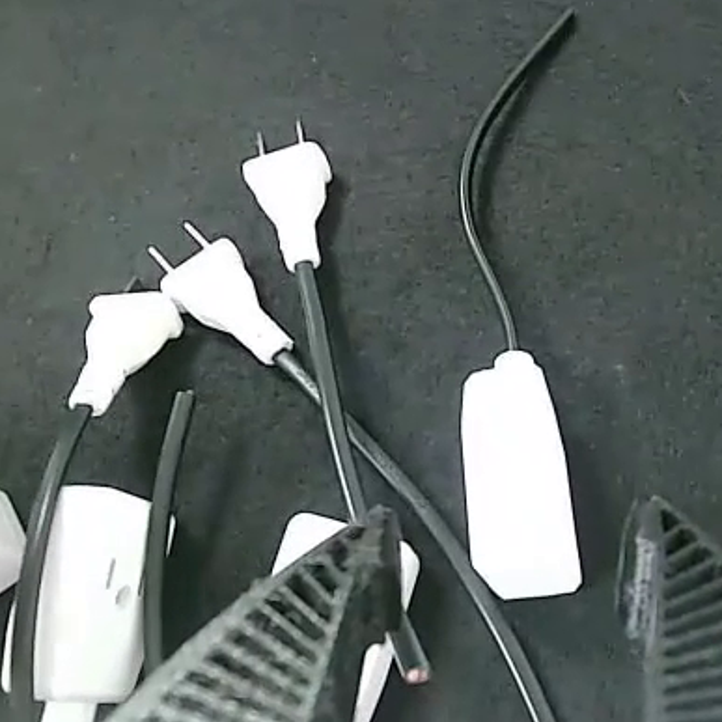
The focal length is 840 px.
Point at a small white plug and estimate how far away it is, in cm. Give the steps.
Pixel: (290, 178)
Opposite edges: (264, 212), (329, 180)
Size in the image = sqrt((329 - 264)^2 + (212 - 180)^2) = 72 px
Physical size: about 2.1 cm
Depth = focal length * physical size / size in the image = 840 * 2.1 / 72 = 24.5 cm
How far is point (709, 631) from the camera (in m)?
0.103
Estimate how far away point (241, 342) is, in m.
0.236
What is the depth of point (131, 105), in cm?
27.6
